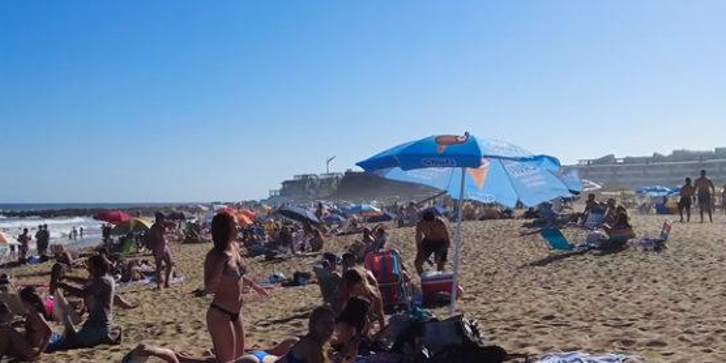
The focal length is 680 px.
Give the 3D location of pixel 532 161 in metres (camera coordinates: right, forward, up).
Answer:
(1.30, 5.16, 0.16)

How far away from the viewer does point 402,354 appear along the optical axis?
4351 millimetres

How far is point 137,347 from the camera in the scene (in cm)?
375

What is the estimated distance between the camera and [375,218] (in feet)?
90.6

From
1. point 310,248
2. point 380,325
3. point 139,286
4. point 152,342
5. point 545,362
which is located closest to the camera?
point 545,362

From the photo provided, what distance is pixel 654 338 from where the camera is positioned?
487 centimetres

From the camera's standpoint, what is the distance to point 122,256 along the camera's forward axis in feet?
57.2

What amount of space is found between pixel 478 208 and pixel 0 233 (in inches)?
751

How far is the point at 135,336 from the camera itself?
717cm

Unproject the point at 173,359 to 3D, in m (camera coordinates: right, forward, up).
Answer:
(-1.08, 3.93, -1.02)

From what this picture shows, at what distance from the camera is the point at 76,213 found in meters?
74.1

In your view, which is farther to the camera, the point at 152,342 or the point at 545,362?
the point at 152,342

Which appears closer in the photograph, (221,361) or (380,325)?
(221,361)

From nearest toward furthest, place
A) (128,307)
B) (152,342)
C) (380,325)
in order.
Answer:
(380,325) → (152,342) → (128,307)

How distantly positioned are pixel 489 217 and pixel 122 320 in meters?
18.7

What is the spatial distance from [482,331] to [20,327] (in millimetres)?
4883

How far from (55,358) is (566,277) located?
6.28 meters

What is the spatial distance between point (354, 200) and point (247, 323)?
66292 millimetres

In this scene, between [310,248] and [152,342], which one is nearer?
[152,342]

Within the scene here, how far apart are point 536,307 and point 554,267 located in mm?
3734

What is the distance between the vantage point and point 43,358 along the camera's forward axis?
6.03m

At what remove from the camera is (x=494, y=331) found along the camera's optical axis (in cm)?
581

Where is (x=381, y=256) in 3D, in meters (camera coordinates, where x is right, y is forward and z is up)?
(0.21, 7.45, -0.82)
